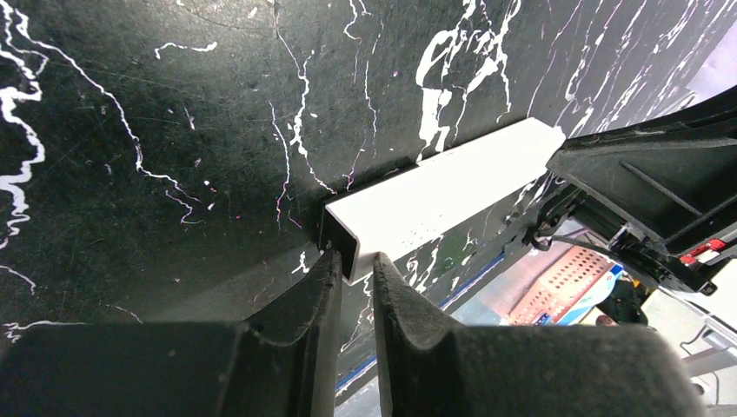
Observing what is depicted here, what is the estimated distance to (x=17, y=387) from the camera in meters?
0.030

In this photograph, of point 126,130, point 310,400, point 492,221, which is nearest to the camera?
point 310,400

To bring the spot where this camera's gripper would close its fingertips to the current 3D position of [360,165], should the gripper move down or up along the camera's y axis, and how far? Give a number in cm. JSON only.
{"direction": "up", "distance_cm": 3.6}

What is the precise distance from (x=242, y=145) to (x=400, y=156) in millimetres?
75

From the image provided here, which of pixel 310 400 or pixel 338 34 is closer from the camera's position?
pixel 310 400

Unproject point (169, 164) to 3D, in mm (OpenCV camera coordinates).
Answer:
(-49, -12, 94)

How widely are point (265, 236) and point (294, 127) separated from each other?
44mm

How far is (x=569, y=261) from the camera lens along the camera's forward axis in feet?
2.602

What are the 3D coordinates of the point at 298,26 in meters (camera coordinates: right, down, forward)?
(-0.016, -0.047, 0.094)

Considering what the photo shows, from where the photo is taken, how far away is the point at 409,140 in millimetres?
157

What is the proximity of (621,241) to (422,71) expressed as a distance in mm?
405

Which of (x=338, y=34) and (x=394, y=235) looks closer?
(x=338, y=34)

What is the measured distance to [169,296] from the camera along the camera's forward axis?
0.123m

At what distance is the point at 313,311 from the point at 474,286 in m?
0.361

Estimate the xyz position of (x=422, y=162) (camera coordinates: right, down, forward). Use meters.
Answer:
(0.028, -0.022, 0.171)

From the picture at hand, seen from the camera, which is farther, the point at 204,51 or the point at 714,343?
the point at 714,343

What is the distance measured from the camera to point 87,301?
10.4 cm

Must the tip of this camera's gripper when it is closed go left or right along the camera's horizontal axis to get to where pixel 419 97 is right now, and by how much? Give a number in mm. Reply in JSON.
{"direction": "right", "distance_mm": 24}

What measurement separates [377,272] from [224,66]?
0.231 ft

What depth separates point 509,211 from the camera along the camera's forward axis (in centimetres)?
32.5

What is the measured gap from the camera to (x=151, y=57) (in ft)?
0.252

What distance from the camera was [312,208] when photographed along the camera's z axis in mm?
143

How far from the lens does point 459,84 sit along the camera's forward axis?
0.508ft

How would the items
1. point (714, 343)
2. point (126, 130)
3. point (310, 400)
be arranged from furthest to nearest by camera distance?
point (714, 343) → point (126, 130) → point (310, 400)

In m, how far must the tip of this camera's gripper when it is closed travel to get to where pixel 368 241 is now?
0.015

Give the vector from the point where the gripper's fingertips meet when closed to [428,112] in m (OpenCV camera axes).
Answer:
(0.029, -0.058, 0.003)

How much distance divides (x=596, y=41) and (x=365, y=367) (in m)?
0.297
